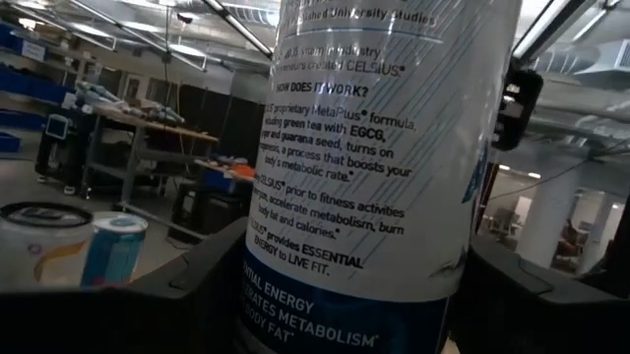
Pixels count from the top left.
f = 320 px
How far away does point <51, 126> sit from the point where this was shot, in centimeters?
around 343.7 cm
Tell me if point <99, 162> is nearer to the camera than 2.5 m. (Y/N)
N
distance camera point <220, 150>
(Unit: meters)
around 4.321 m
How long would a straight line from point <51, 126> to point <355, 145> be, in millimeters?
around 4491 mm
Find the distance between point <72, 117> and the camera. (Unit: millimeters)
around 3393 mm
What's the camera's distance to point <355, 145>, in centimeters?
around 6.2 cm
